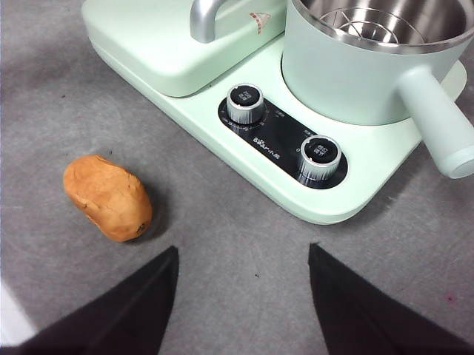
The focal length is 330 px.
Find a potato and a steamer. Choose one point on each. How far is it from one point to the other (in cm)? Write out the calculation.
Potato: pixel (108, 196), depth ~ 27.7 cm
Steamer: pixel (355, 66), depth ~ 25.5 cm
Offset across the image ~ 22.0 cm
Depth offset = 27.7 - 25.5 = 2.2 cm
Distance = sqrt(offset across the image**2 + depth offset**2) = sqrt(22.0**2 + 2.2**2) = 22.1 cm
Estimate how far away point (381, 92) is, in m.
0.268
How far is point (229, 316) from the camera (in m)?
0.270
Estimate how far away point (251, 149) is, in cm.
29.0
